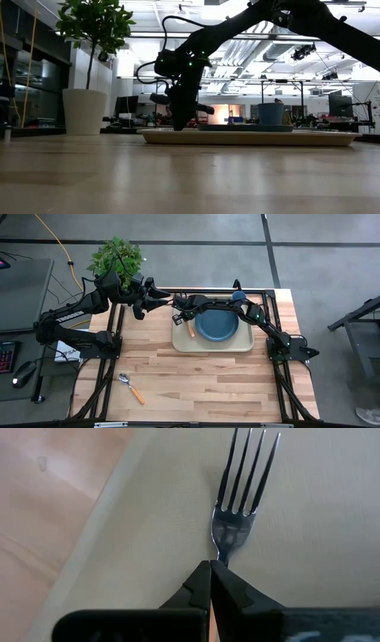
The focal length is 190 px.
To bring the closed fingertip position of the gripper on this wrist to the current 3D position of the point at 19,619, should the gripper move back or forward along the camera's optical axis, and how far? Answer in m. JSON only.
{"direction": "forward", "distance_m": 0.021}

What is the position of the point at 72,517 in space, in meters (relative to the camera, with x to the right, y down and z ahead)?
(-0.075, -0.011, 0.118)

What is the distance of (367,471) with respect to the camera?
0.097 metres

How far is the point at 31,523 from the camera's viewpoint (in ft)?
0.401

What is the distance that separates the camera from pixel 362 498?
0.098 metres

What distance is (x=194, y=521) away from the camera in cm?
11.0

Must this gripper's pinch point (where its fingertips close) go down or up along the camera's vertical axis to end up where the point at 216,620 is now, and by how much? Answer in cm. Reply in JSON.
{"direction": "down", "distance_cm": 2.1}

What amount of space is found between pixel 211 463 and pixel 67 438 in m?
0.088

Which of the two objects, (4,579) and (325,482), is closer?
(325,482)

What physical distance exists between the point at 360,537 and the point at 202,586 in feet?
0.300

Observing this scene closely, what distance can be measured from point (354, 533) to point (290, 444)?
5.8cm

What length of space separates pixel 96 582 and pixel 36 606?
4.9cm

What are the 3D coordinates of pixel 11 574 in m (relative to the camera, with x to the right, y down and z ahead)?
(-0.123, 0.027, 0.128)

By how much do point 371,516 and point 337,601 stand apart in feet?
0.158

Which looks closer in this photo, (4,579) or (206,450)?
(206,450)

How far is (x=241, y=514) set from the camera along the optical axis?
0.346 ft

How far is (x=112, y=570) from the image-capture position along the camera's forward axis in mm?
117

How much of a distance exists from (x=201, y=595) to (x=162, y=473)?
0.072m

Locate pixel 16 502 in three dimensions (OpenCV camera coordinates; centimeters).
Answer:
(-11.4, -2.1, 12.2)

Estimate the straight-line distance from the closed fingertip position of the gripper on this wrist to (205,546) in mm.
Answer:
13

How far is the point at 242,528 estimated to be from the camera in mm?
105

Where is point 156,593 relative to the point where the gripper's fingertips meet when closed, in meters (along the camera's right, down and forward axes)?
(-0.033, 0.018, 0.007)

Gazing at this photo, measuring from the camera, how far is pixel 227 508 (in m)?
0.106

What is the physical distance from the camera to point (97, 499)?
0.115 m
